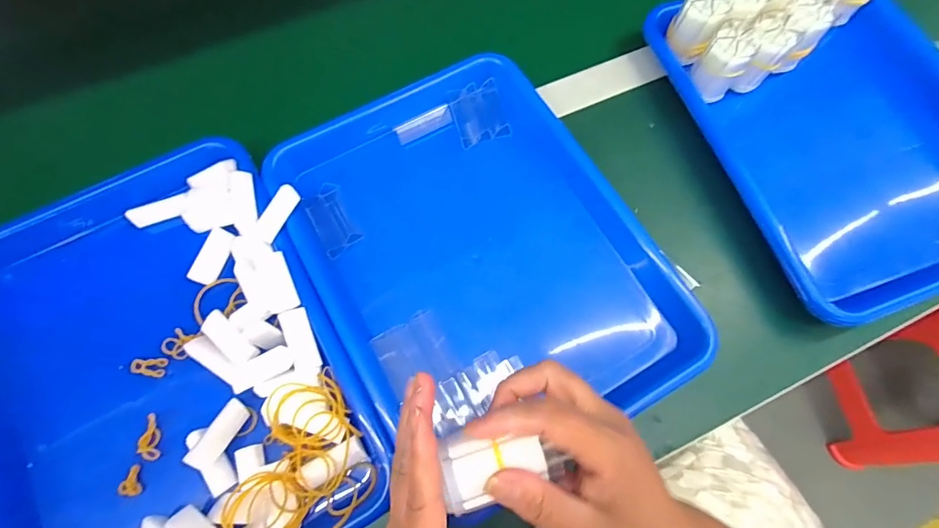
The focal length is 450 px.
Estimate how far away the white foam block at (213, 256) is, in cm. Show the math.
Edges: (226, 230), (198, 283)
True size ≈ 4.8 cm
Apparent size = √((226 - 198)² + (283 - 230)²) = 60 px
Distance = focal length · true size / apparent size = 450 · 4.8 / 60 = 36.0 cm
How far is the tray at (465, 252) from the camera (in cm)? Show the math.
Edges: (455, 65), (630, 416)
True size ≈ 32.9 cm
Apparent size = √((630 - 455)² + (416 - 65)²) = 392 px
Distance = focal length · true size / apparent size = 450 · 32.9 / 392 = 37.8 cm
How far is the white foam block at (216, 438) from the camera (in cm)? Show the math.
Edges: (243, 404), (193, 468)
True size ≈ 5.7 cm
Apparent size = √((243 - 193)² + (468 - 404)²) = 81 px
Distance = focal length · true size / apparent size = 450 · 5.7 / 81 = 31.7 cm
